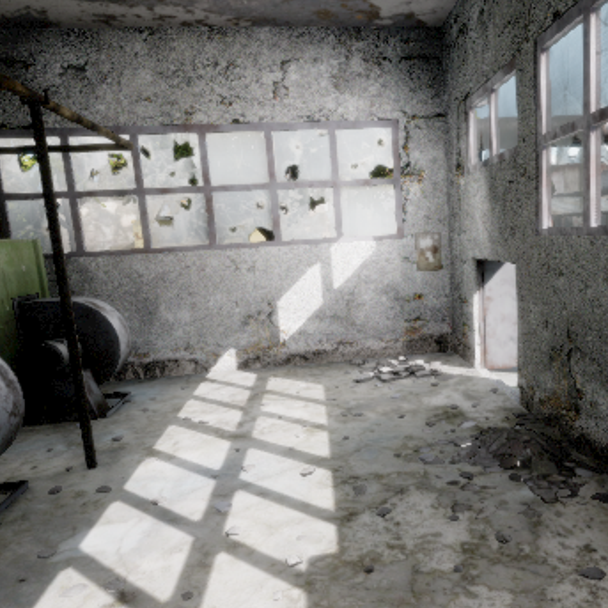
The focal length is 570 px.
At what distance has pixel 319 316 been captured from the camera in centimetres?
1253

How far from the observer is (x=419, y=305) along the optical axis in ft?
40.9

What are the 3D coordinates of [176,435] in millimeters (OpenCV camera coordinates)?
(-1800, 1958, 8723)

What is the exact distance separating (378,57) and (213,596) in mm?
10652

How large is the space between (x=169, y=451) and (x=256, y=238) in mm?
27515

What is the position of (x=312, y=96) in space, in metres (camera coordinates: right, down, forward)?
(0.28, -4.22, 12.01)

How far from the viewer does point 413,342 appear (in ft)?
41.2

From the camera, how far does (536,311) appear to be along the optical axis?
746 centimetres

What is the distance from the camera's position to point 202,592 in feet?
15.3

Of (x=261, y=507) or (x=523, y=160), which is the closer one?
(x=261, y=507)

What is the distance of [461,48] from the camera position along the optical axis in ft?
33.9

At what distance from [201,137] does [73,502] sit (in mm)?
7795

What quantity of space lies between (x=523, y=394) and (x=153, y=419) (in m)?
5.92

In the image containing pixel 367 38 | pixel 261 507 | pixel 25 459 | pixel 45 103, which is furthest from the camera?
pixel 367 38

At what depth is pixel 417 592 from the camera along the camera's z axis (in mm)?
4208

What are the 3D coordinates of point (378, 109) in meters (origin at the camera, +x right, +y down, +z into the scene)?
(1.63, -4.06, 12.01)

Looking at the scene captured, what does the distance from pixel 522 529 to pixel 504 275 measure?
6.41m

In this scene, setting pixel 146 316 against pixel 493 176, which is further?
pixel 146 316

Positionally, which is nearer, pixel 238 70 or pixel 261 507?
pixel 261 507

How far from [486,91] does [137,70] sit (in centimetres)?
687

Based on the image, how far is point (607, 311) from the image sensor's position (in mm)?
5500

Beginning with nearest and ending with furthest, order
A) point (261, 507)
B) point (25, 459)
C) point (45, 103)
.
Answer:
1. point (261, 507)
2. point (45, 103)
3. point (25, 459)

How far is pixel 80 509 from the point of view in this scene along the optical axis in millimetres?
6550
